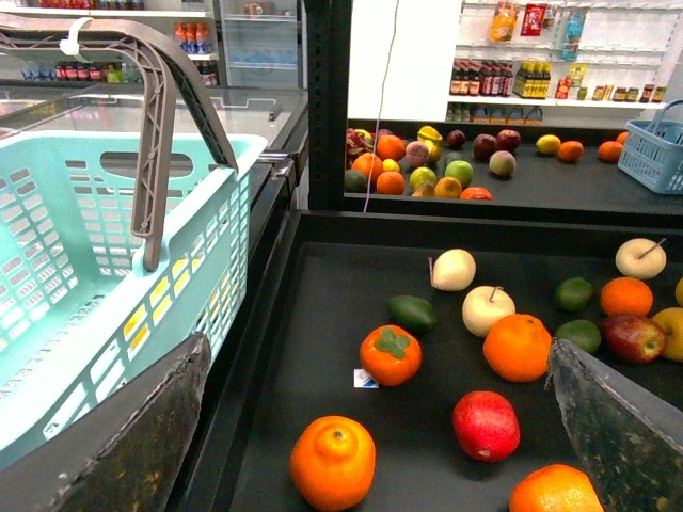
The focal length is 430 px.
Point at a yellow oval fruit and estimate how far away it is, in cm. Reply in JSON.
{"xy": [672, 334], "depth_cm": 65.1}
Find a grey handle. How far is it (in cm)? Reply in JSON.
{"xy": [156, 160], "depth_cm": 22.9}
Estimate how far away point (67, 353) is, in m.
0.184
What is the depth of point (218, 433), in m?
0.465
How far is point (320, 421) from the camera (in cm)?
47.2
